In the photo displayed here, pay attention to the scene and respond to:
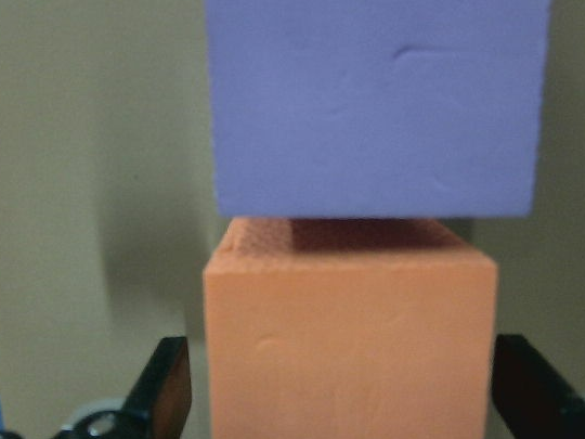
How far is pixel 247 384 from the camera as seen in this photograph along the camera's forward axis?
0.338 feet

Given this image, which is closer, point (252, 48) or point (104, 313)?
point (252, 48)

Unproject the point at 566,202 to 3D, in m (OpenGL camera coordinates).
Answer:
(0.086, 0.005, -0.157)

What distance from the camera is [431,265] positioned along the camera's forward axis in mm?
98

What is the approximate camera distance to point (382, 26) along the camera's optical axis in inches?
3.43

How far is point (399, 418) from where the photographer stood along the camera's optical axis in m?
0.10

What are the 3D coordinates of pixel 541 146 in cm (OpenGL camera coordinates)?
(7.6, 2.2, -15.4)

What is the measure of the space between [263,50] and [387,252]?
47 millimetres

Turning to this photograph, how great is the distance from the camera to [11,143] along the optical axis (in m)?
0.15

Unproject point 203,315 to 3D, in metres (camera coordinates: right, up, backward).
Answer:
(-0.029, -0.031, -0.164)

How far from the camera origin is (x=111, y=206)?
0.16m

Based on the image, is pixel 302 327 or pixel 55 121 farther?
pixel 55 121

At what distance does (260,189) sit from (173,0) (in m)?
0.08

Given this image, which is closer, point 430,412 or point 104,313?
point 430,412

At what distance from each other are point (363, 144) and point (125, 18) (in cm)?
9.3

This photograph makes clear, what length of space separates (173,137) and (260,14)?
0.07 metres

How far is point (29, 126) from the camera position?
0.15 meters

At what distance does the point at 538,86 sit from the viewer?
8.9 centimetres

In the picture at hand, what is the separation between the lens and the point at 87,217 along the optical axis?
158 mm

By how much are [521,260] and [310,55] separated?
11.0cm

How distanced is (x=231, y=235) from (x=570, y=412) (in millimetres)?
84
